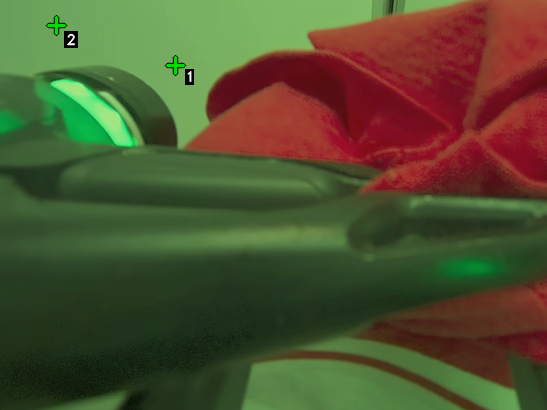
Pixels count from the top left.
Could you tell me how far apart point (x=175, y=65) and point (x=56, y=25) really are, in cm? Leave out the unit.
16.2
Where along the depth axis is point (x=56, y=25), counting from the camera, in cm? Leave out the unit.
56.3
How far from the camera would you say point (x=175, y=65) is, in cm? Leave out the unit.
54.2
